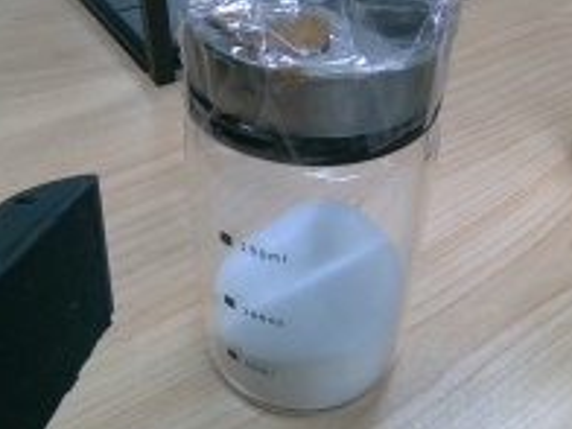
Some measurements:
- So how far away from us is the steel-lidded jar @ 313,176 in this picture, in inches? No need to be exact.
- Maybe 5 inches.
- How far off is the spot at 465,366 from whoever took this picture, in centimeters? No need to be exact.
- Its depth is about 19 centimeters.
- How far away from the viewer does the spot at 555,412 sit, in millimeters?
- The depth is 180 millimeters.
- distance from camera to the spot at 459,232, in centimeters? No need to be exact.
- Estimated at 24 centimeters.
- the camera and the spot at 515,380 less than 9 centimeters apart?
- No.
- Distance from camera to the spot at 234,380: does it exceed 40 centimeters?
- No.
